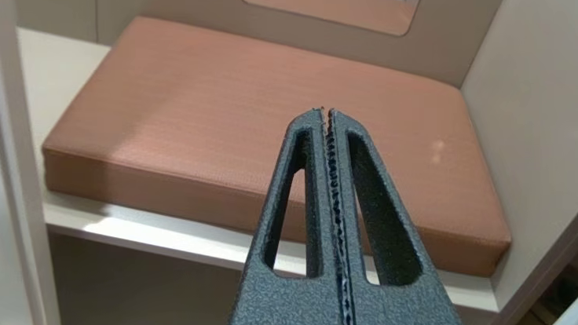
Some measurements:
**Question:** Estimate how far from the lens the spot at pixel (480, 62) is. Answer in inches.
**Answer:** Approx. 38.8in

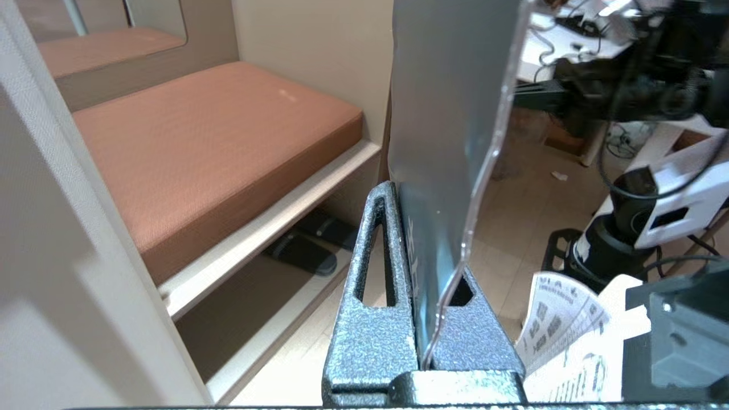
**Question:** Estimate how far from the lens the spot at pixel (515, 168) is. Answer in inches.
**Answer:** Approx. 68.0in

